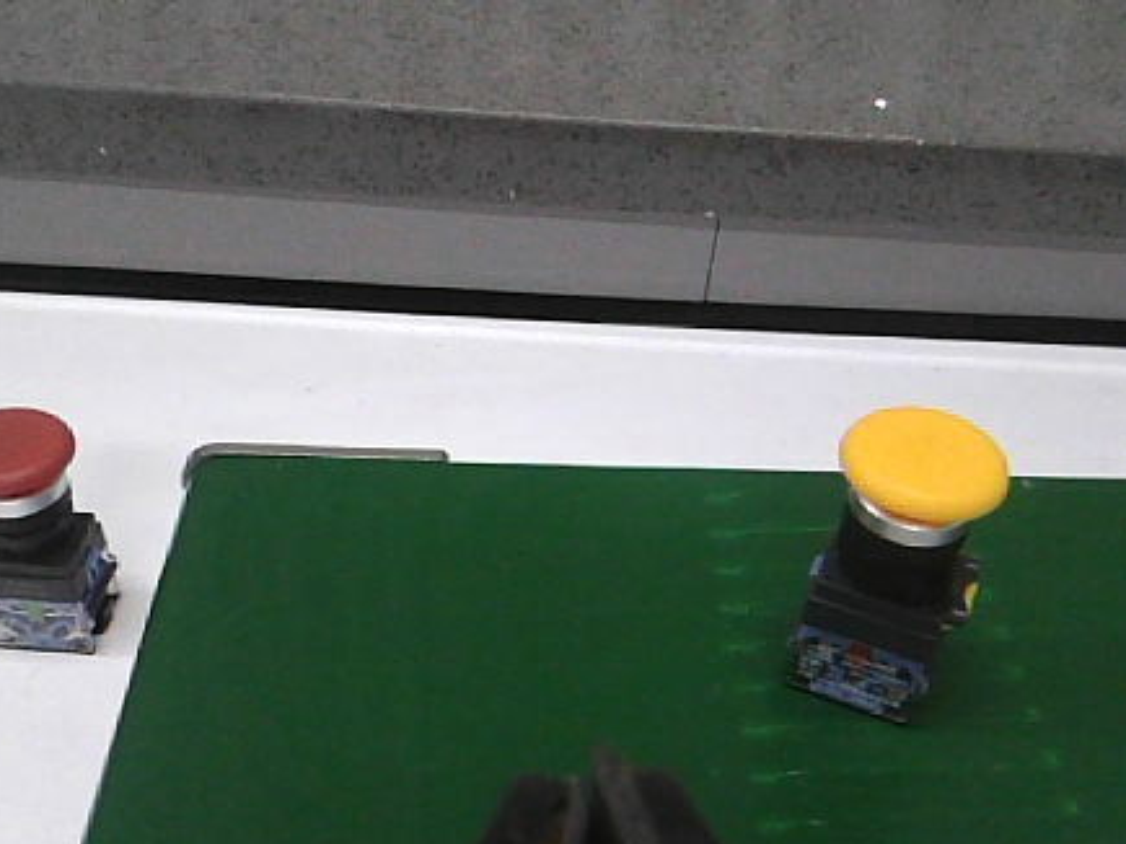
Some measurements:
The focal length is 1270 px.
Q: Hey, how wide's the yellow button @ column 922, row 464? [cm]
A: 3.8
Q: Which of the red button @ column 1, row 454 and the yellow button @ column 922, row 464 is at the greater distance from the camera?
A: red button
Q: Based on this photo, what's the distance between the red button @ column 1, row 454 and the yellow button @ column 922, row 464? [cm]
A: 26.2
